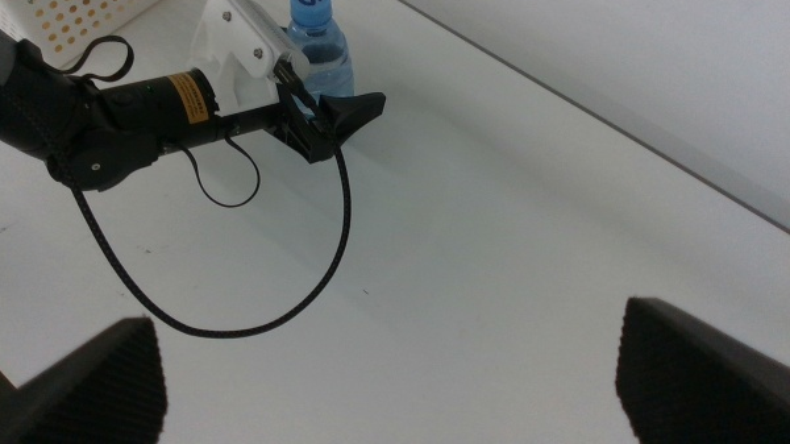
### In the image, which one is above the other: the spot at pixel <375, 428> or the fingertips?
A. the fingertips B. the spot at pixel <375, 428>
A

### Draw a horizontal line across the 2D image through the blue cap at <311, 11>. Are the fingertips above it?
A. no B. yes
A

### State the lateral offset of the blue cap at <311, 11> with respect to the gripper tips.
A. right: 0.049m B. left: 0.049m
B

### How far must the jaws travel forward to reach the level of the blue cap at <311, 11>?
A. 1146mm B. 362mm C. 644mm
B

